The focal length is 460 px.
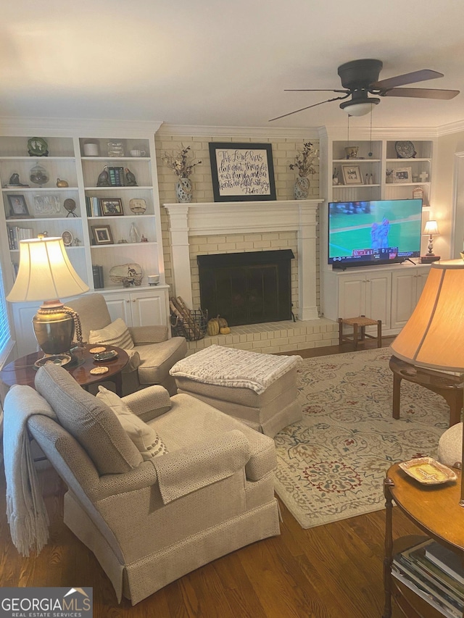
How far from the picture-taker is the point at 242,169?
522 cm

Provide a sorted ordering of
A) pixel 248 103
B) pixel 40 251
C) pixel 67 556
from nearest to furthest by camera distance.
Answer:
pixel 67 556 < pixel 40 251 < pixel 248 103

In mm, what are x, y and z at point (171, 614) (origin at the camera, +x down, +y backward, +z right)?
(1240, -1852, -245)

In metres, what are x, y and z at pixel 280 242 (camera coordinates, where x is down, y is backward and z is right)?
(-0.81, -5.57, 0.60)

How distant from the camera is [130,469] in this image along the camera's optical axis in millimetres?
1809

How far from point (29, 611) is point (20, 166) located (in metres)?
4.08

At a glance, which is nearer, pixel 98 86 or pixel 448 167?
pixel 98 86

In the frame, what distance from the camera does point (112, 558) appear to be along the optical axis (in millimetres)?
1920

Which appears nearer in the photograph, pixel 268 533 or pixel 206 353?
pixel 268 533

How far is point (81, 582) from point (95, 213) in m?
3.56

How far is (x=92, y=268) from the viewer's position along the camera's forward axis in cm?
480

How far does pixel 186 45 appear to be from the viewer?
2.58 m

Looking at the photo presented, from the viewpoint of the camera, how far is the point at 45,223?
471 centimetres

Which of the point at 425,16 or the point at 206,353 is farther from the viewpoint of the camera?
the point at 206,353

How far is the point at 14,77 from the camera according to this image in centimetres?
304

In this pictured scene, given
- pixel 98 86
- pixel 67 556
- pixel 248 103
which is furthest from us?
pixel 248 103

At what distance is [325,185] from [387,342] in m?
2.04

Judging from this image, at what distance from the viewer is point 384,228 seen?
5.56m

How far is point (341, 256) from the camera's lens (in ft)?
18.0

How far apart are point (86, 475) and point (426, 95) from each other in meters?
3.04

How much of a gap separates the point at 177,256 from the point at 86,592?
12.1ft

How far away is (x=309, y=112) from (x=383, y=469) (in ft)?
10.9

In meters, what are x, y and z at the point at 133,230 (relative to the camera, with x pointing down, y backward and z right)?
(-0.86, -4.99, -1.07)
